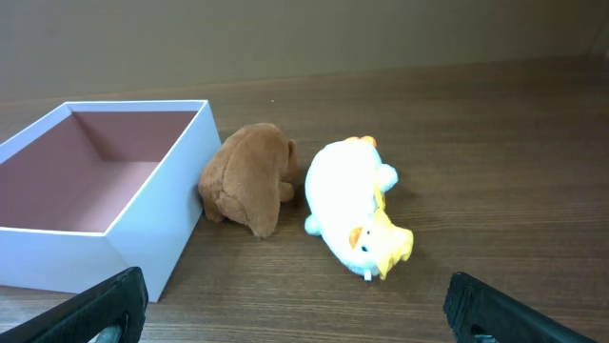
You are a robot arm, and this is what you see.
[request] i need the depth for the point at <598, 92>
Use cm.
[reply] 45.7
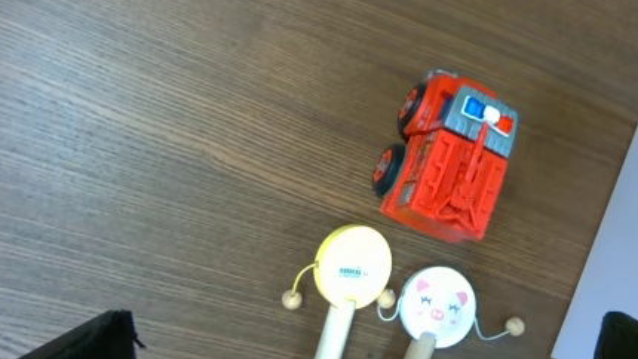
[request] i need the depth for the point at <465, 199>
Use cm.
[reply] 24.1
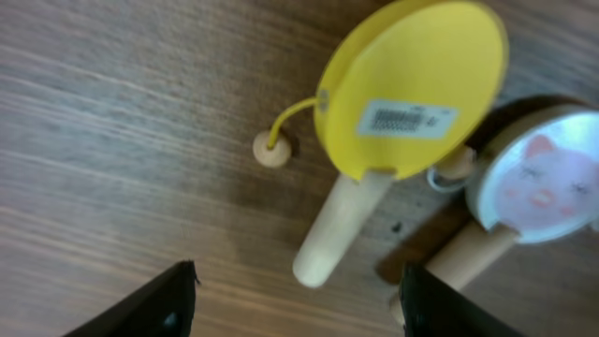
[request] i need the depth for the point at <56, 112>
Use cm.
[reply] 9.1
